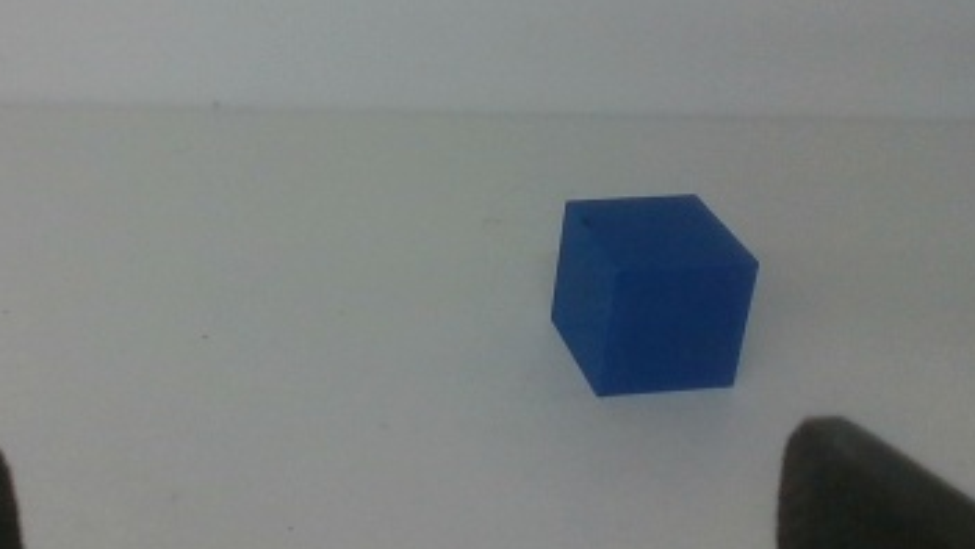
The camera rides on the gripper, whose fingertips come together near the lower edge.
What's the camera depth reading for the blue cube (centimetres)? roughly 42.2cm
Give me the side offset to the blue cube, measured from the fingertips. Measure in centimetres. 9.2cm right
